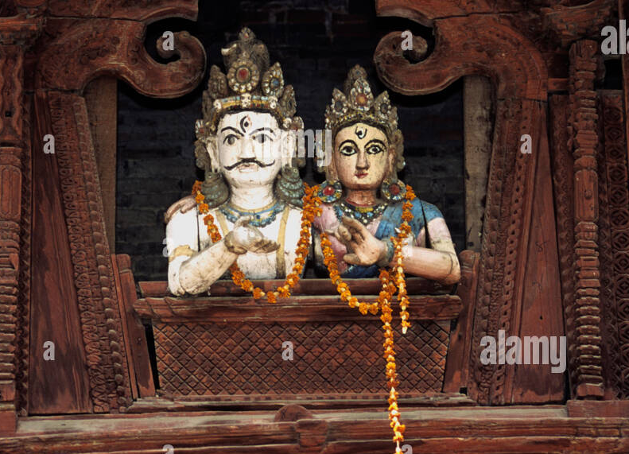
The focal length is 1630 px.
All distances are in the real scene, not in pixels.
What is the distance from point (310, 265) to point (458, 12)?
4.56ft

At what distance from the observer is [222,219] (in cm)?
757

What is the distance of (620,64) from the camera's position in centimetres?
771

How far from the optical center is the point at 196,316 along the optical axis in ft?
24.2

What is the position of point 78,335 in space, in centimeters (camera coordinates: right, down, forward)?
(-108, 50, 749)

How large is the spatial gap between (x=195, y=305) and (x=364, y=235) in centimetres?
83

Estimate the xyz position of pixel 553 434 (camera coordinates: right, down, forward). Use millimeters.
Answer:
(1037, 899, 7131)

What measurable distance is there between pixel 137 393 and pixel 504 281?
1.76 metres

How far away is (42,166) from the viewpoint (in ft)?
25.0

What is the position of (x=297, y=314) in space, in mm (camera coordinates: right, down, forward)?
(-75, 394, 7373)

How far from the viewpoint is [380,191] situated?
773 cm

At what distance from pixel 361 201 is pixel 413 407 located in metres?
1.00

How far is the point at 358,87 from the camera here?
7.75m

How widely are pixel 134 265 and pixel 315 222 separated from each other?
1.09 m

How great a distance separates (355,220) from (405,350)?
2.09 feet

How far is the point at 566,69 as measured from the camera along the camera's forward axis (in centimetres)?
768

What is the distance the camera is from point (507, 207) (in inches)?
299

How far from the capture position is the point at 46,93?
25.2ft
